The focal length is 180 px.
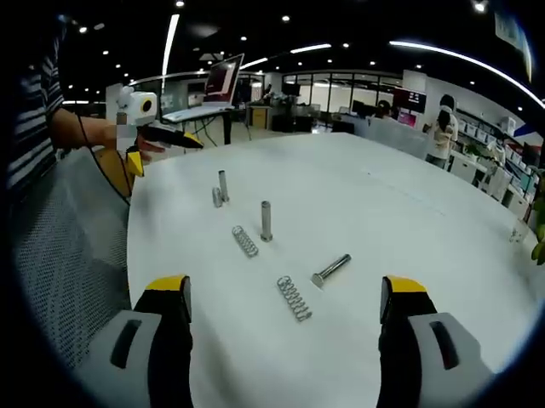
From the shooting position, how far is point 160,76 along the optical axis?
12.290 ft

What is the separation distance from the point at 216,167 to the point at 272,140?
36.7 centimetres

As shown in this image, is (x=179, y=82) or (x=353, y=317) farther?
(x=179, y=82)

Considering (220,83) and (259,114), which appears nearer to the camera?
(220,83)

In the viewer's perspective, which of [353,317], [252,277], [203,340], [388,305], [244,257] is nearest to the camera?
[388,305]

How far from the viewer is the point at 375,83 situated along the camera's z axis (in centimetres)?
430.8

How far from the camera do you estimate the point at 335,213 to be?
1.000 feet

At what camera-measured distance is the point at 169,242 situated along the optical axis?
22.4 cm

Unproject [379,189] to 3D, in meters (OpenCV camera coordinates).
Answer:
(0.243, -0.028, 0.395)

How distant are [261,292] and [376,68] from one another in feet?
21.65

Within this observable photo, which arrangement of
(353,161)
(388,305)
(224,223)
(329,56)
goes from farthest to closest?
(329,56), (353,161), (224,223), (388,305)

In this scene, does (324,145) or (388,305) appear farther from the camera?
(324,145)

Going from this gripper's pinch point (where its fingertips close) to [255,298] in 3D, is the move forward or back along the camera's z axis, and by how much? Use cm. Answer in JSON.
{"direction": "forward", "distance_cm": 4.1}

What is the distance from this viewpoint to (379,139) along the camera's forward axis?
39.32 inches

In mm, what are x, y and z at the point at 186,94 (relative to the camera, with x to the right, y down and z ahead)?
(-2886, -3317, 4344)

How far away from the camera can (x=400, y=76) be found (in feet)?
12.22

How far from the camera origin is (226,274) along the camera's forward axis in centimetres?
19.1

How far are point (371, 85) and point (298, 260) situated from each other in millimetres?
6395

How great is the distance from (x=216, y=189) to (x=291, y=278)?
235mm

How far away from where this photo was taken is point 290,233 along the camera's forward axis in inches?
10.22

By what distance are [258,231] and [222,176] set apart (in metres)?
0.12

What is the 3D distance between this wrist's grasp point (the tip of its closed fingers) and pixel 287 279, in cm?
7.0

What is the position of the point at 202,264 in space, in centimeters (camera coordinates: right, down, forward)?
(-9.6, 7.8, 19.9)

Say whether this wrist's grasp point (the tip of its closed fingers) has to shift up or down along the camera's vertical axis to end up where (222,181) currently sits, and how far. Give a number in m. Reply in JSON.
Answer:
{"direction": "up", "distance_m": 0.097}

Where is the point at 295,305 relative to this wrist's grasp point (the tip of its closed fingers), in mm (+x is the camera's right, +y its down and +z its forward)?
(12, 44, 36)

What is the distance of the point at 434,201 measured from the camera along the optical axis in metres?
0.36

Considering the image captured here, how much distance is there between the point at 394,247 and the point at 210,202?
0.33 meters
